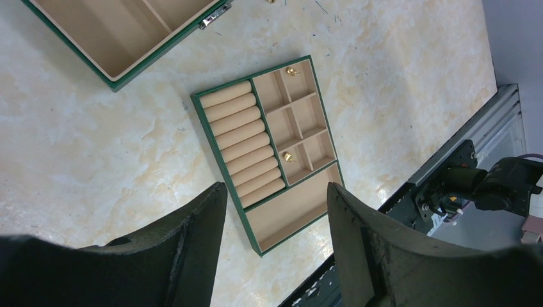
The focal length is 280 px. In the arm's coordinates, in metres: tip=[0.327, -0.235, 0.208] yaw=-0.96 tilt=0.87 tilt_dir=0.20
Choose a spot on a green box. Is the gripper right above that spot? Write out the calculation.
Green box: pixel (291, 113)
Spot straight below the gripper: (204, 156)
Gap right in the image: about 0.109 m
Gap up in the image: about 0.052 m
Image right, in the arm's axes = (cos(yaw), sin(yaw)) = (cos(-0.96), sin(-0.96)) = (0.574, -0.819)
Image up, in the arm's axes = (-sin(yaw), cos(yaw)) = (0.819, 0.574)
Move = gap right * image right + gap up * image up = 0.109 * (0.574, -0.819) + 0.052 * (0.819, 0.574) = (0.105, -0.059) m
New position = tip + move = (0.327, -0.235) + (0.105, -0.059) = (0.432, -0.294) m
Distance to move = sqrt(0.105^2 + (-0.059)^2) = 0.120 m
Lined up (within 0.02 m)? 0.120 >= 0.02, so no
